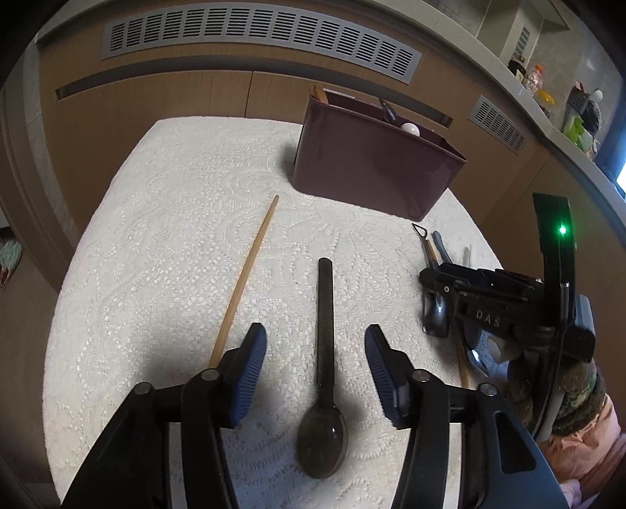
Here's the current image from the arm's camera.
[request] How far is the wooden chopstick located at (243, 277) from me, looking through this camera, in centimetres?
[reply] roughly 17.4 cm
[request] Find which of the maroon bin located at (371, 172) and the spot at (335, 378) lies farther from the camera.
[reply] the maroon bin located at (371, 172)
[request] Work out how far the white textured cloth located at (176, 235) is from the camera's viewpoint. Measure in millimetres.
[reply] roughly 179 mm
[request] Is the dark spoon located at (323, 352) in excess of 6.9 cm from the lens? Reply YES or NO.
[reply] YES
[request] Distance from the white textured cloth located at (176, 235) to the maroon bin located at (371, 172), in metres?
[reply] roughly 0.198 m
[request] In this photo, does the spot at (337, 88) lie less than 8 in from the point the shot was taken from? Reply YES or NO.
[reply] NO
